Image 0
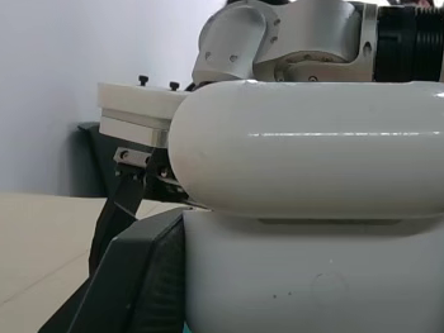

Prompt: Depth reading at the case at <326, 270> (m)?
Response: 0.081

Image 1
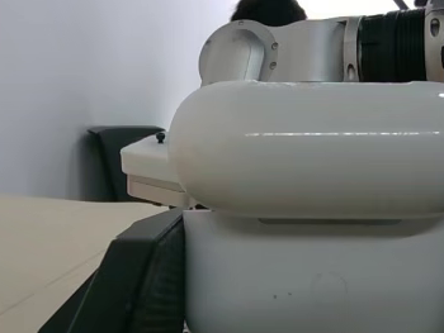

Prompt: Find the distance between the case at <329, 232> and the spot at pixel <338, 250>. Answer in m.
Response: 0.003

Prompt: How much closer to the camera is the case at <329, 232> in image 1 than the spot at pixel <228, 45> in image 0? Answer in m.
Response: 0.218

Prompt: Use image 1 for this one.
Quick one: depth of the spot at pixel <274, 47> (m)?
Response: 0.316

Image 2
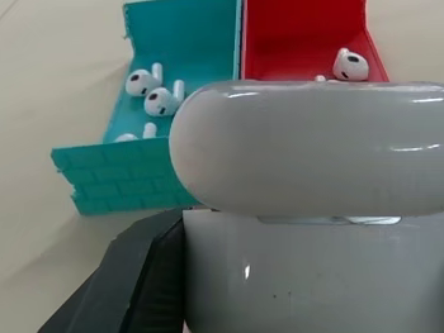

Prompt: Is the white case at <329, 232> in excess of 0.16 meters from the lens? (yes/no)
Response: No

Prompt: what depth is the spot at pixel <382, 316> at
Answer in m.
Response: 0.076

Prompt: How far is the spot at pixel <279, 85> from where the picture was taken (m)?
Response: 0.082

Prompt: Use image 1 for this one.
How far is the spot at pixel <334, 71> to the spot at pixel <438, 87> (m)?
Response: 0.226

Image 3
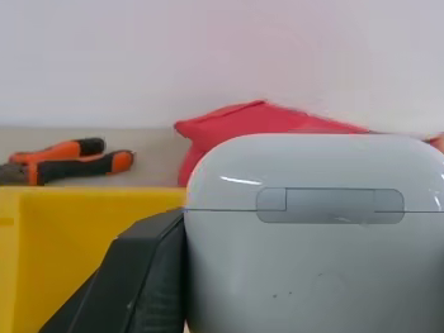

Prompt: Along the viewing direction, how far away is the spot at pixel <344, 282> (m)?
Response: 0.082

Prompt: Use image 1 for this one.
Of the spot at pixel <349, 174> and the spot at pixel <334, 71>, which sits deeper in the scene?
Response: spot at pixel <334, 71>

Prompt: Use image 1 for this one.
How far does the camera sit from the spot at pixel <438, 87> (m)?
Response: 0.081

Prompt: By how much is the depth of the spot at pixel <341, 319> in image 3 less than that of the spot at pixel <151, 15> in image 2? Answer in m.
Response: 0.280

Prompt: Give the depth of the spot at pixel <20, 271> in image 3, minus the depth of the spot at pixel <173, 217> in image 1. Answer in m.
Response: 0.124

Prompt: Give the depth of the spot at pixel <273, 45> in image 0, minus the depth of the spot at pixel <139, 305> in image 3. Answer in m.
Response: 0.235

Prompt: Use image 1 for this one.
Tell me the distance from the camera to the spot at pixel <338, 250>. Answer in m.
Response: 0.083

